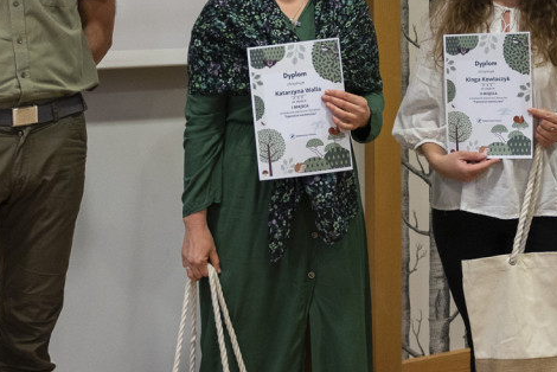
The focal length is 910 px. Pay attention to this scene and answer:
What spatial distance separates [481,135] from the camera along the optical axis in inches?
79.2

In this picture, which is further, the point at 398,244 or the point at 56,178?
the point at 398,244

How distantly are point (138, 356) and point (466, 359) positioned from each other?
1173 mm

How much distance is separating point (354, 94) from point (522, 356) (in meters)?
0.67

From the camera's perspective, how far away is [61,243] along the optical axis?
7.31 feet

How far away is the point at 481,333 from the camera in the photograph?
196cm

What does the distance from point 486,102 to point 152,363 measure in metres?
1.46

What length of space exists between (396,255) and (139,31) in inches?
43.8

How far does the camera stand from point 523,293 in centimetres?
193

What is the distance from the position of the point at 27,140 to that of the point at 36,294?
15.0 inches

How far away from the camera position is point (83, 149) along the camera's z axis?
2.22 meters

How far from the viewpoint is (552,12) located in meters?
1.98

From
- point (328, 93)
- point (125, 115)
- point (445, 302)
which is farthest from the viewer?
point (445, 302)

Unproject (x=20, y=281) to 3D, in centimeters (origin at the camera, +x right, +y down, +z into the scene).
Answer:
(-59, 22, 221)

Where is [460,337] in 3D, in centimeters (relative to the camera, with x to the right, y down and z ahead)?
(66, 55, 330)

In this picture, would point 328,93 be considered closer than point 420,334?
Yes

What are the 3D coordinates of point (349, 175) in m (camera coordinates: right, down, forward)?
(0.16, -0.02, 2.02)

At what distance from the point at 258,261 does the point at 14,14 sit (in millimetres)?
758

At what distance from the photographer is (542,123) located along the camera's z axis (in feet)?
6.52

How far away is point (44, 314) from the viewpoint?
225cm

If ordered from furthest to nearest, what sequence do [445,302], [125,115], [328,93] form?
1. [445,302]
2. [125,115]
3. [328,93]

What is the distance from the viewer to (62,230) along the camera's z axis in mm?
2218

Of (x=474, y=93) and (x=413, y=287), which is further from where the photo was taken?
(x=413, y=287)
